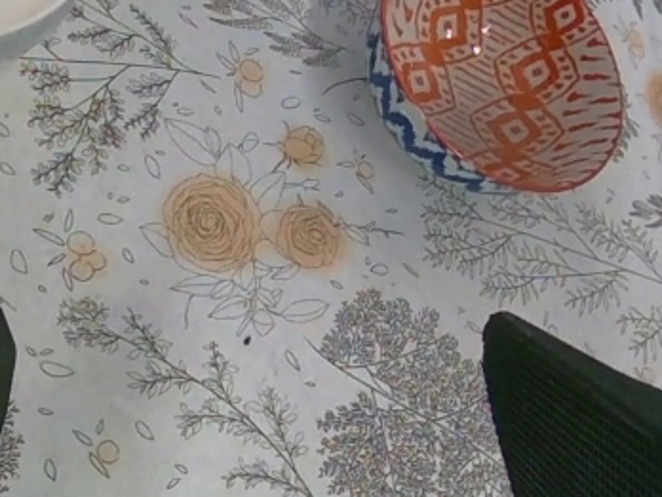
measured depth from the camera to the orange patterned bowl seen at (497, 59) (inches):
15.1
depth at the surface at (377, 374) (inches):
12.8
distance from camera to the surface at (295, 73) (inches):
13.8
